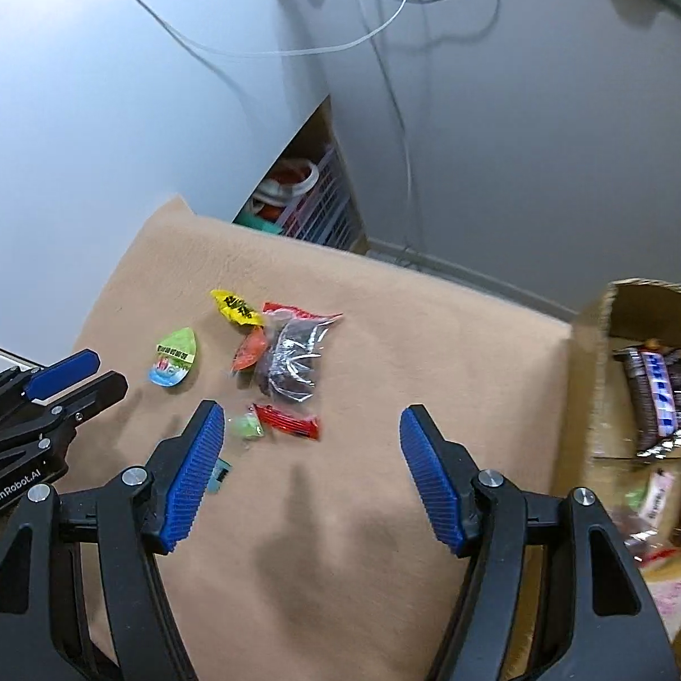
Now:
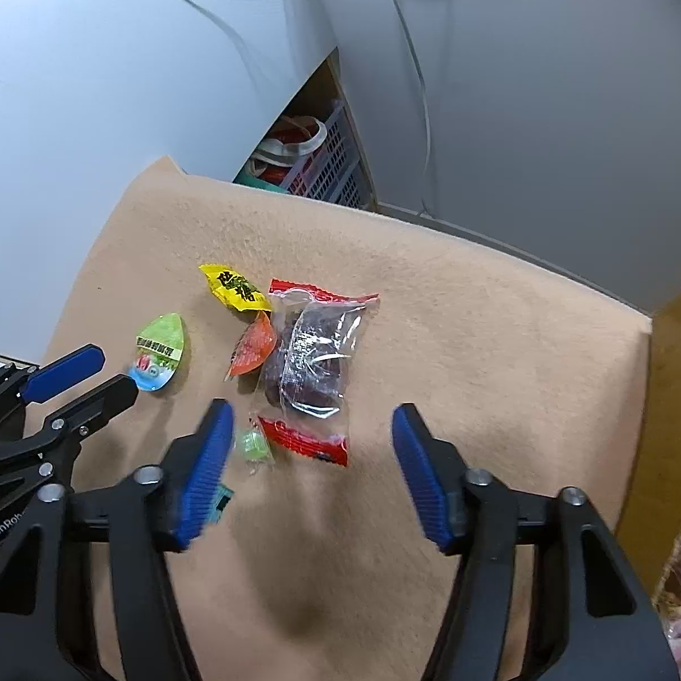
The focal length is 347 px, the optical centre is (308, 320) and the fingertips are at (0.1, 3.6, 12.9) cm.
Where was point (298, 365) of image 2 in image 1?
[282, 361]
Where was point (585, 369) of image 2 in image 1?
[507, 367]
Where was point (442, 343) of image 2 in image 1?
[390, 348]
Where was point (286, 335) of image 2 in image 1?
[274, 341]
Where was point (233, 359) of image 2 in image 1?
[235, 359]
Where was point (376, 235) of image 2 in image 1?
[344, 269]
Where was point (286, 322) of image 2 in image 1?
[275, 333]
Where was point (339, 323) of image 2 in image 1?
[312, 333]
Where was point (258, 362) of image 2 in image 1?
[253, 360]
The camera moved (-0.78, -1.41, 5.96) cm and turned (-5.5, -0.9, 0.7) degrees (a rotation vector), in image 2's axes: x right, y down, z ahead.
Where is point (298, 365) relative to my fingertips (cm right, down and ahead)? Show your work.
Match in image 1: (282, 361)
Lens distortion: small
With the camera's turn undone = (282, 361) rotated by (5.5, 0.9, -0.7) degrees = (288, 328)
Disparity in y = 328 - 365 = -37 px
Pixels from centre = 328 - 320 = 8 px
Depth = (focal length * move down - pixels from centre * move ahead) / disparity = (347 * (-1.41) - 8 * 5.96) / (-37) = (-489.27 - 47.68) / (-37) = -536.95 / (-37) = 14.5 cm
Right of the camera = (x - centre x) * depth / focal length = (298 - 308) * 14.5 / 347 = -0.4 cm
Down from the camera = (y - centre y) * depth / focal length = (365 - 320) * 14.5 / 347 = 1.9 cm
From the fingertips = (right, down, depth) - fingertips = (-0.4, 1.9, 14.5) - (0.1, 3.6, 12.9) = (-0.5, -1.7, 1.6) cm
If I closed now, would that point be between the fingertips? no
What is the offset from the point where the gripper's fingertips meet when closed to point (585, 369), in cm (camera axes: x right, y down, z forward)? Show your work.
Match in image 1: (507, 367)
Lens distortion: too large to triangulate
Depth by eye ≈ 12.5 cm
Right of the camera ≈ 13.3 cm
Down from the camera ≈ 2.4 cm
From the fingertips = (right, down, depth) - fingertips = (13.3, 2.4, 12.5) - (0.1, 3.6, 12.9) = (13.2, -1.2, -0.4) cm
If I closed now, would that point be between the fingertips? no
